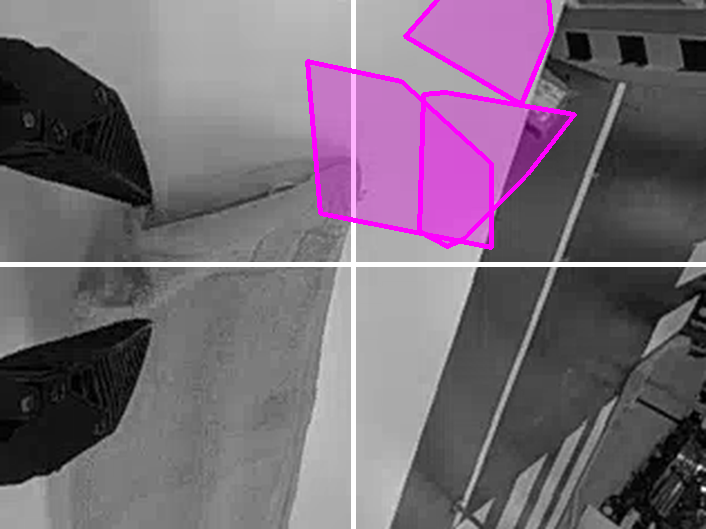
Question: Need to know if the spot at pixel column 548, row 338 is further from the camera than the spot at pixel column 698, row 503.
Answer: nope

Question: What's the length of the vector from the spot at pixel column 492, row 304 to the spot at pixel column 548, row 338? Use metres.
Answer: 1.09 metres

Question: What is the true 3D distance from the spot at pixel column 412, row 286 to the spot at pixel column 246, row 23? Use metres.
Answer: 0.25 metres

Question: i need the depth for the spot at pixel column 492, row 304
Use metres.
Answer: 2.53 metres

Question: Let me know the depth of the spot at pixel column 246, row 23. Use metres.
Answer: 0.24 metres

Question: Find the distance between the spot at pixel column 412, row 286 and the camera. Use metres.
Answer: 0.42 metres

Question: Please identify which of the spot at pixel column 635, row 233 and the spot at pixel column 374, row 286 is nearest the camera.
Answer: the spot at pixel column 374, row 286

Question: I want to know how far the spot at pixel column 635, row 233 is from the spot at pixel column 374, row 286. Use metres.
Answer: 4.09 metres

